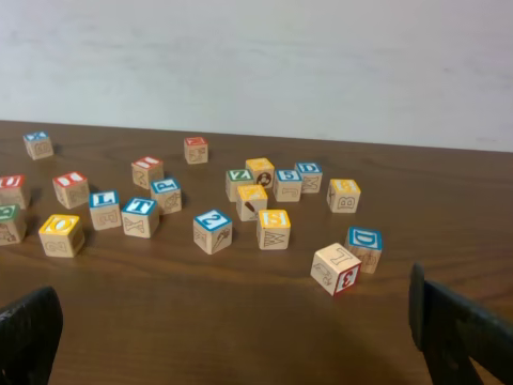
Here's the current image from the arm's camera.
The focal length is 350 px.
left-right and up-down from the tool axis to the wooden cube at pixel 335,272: right by 9 cm and down by 12 cm
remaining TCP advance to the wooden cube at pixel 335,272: 17 cm
